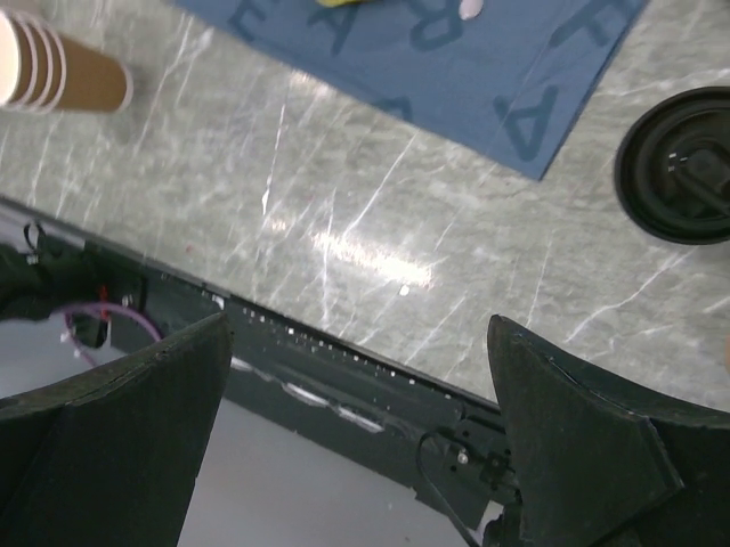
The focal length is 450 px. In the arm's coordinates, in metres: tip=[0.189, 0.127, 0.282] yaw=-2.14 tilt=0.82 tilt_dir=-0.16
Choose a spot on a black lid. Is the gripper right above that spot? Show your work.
Black lid: at (673, 158)
Where the gripper would land: (492, 252)
Gap right in the picture ≈ 0.115 m
Gap up in the picture ≈ 0.067 m
Picture right, in the arm's axes = (cos(yaw), sin(yaw)) = (cos(-2.14), sin(-2.14)) = (-0.539, -0.842)
Picture up, in the arm's axes = (-sin(yaw), cos(yaw)) = (0.842, -0.539)
Move = gap right × picture right + gap up × picture up = 0.115 × (-0.539, -0.842) + 0.067 × (0.842, -0.539) = (-0.006, -0.133) m
New position = tip + move = (0.189, 0.127) + (-0.006, -0.133) = (0.183, -0.006) m
Distance to move = √((-0.006)² + (-0.133)²) = 0.133 m
Lined up (within 0.02 m)? 0.133 ≥ 0.02, so no
